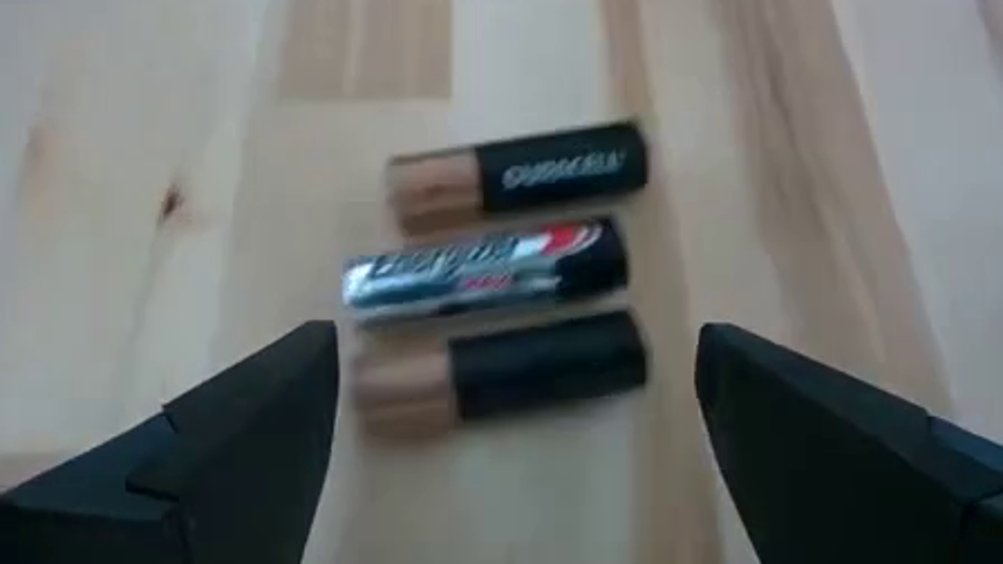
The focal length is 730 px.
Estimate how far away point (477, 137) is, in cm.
15.1
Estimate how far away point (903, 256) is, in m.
0.138
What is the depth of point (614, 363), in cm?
12.1
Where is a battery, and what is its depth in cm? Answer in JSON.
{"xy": [554, 262], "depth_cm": 12.7}
